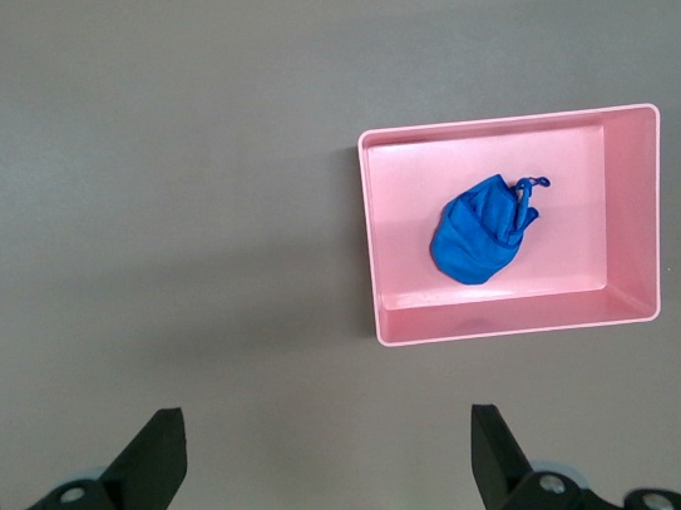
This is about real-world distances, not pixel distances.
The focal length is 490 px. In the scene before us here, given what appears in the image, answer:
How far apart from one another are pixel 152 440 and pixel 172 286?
0.549m

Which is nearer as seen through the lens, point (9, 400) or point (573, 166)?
point (573, 166)

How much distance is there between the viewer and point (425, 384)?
666 millimetres

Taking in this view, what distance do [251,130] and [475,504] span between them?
60.6 cm

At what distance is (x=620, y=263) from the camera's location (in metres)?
0.595

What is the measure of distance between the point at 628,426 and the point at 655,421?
0.122ft

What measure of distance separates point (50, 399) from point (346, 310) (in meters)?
0.432

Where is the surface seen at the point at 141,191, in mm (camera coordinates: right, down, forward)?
(-256, -83, 631)

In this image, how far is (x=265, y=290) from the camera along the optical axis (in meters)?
0.650

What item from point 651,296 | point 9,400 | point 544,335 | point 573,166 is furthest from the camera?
point 9,400

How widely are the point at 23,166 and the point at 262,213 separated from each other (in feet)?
1.027

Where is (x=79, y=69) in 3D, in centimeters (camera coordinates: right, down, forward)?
(-32.4, -23.1, 60.4)

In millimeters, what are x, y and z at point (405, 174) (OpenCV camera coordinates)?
(83, -102, 613)

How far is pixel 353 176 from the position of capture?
616mm

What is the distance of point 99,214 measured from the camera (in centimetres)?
63.9

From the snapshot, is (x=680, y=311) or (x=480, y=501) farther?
(x=480, y=501)

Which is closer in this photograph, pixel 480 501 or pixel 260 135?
pixel 260 135

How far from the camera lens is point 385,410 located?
2.218 ft

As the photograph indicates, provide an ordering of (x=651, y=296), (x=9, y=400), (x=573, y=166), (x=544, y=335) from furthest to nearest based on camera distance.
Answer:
(x=9, y=400) > (x=544, y=335) > (x=573, y=166) > (x=651, y=296)

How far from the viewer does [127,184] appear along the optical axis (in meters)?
0.630

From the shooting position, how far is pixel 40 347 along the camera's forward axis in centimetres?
67.8

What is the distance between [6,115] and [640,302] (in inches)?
32.00

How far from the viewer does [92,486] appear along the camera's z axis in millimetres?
112
